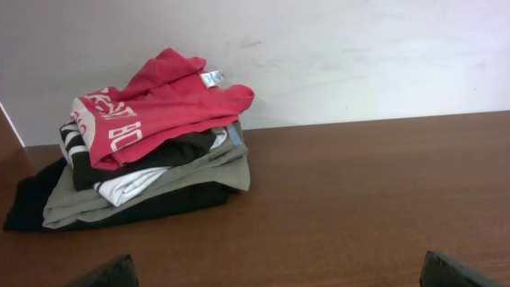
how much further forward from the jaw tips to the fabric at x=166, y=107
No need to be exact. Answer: That'd be 36 cm.
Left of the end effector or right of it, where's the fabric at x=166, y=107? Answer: Left.
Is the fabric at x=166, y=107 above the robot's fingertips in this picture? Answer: Yes.
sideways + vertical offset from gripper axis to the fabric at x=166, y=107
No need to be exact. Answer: You'd move 17 cm left and 4 cm down.
